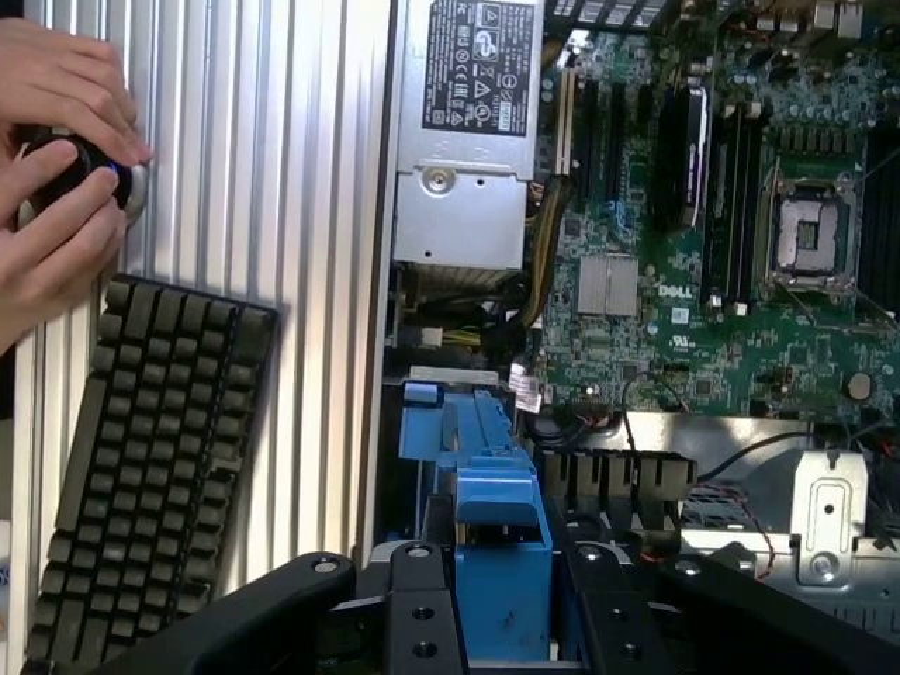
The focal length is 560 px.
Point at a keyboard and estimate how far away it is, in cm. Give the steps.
Location: (155, 464)
Endpoints: (68, 472), (229, 510)
Span in the image = √((229 - 68)² + (510 - 472)²) = 165 px
Real span ≈ 11.9 cm
Distance = focal length × real span / span in the image = 560 × 11.9 / 165 = 40.4 cm
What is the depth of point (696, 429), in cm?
43.9
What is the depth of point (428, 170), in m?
0.27
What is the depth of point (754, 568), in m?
0.28
